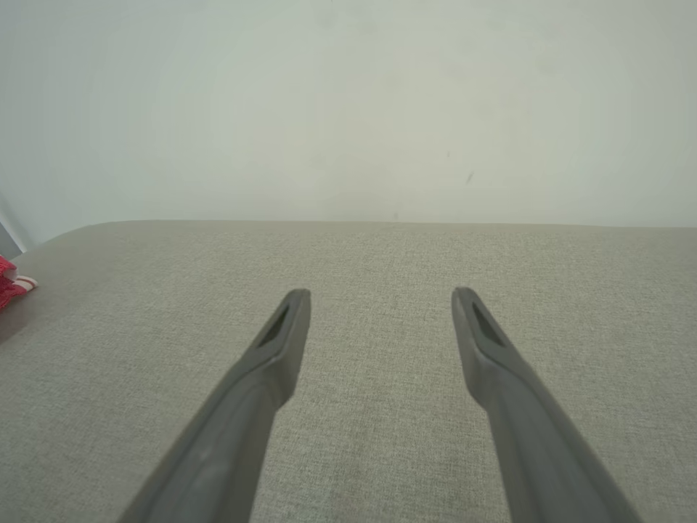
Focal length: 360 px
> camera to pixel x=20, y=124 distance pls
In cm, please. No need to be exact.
about 71 cm
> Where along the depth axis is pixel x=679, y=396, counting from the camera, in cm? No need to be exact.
about 17 cm
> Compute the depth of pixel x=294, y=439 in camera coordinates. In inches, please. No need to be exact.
about 8 in
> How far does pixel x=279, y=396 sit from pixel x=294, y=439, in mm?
about 131 mm
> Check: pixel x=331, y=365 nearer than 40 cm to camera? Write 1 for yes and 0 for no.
1
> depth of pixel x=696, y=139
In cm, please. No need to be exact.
about 39 cm
